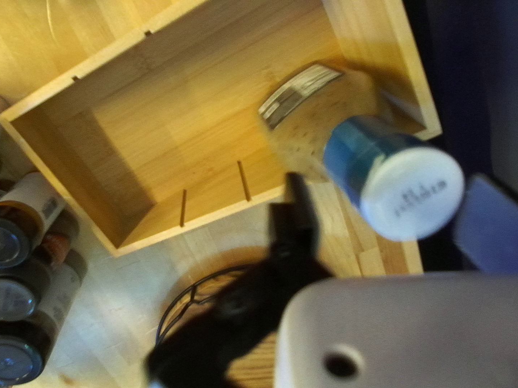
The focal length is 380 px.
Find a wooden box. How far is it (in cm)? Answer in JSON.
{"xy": [138, 131], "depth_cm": 34.7}
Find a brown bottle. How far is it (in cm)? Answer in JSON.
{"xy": [11, 352], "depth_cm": 29.1}
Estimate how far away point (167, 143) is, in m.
0.35
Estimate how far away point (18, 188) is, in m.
0.31
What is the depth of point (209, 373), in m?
0.09
